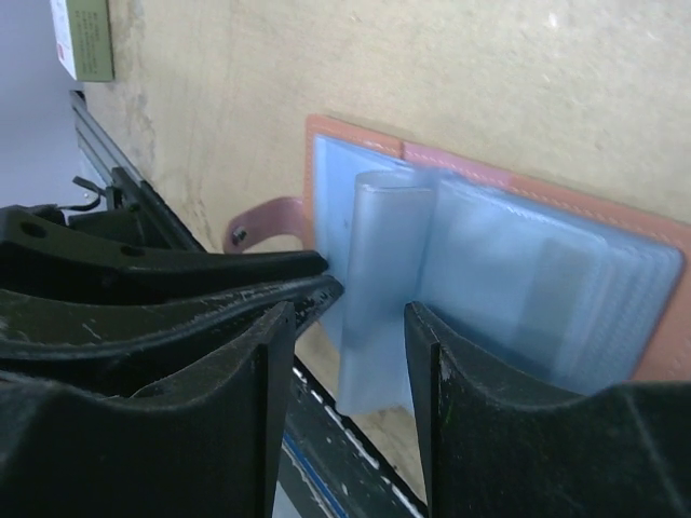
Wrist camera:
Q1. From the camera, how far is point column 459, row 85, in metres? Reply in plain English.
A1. Point column 459, row 85 lies at roughly 0.133m from the camera.

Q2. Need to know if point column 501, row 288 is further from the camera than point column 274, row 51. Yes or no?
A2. No.

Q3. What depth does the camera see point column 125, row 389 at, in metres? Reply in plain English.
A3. From where the picture was taken, point column 125, row 389 is about 0.142m away.

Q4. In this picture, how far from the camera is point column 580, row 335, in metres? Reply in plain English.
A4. From the lens, point column 580, row 335 is about 0.110m away.

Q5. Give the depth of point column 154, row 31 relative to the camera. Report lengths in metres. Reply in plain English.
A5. From the lens, point column 154, row 31 is about 0.310m away.

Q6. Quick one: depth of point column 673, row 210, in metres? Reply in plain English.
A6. Point column 673, row 210 appears at a camera distance of 0.098m.

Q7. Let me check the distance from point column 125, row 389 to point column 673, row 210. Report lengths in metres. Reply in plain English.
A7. As the crow flies, point column 125, row 389 to point column 673, row 210 is 0.168m.

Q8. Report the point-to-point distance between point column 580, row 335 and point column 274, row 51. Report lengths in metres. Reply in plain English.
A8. A straight line from point column 580, row 335 to point column 274, row 51 would be 0.181m long.

